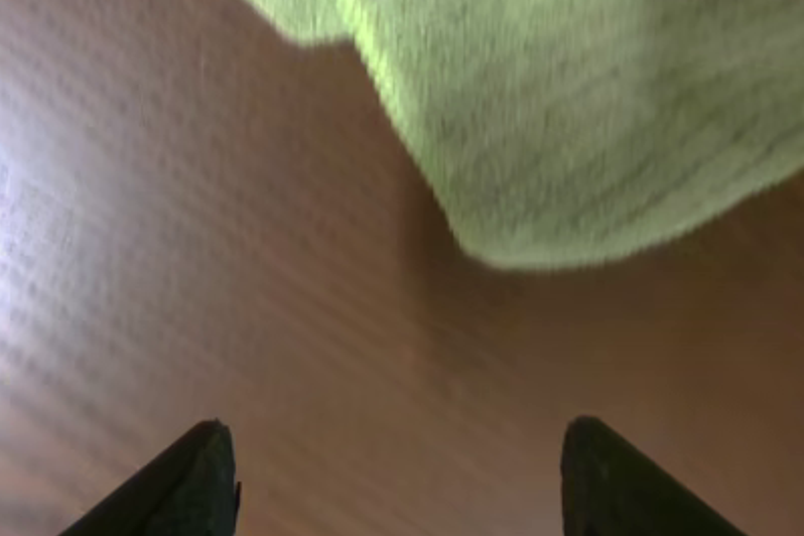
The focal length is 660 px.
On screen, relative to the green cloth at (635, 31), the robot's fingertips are lower.
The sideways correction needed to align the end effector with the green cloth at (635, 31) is 5.5 centimetres right.
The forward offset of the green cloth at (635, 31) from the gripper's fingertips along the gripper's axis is 8.0 centimetres.
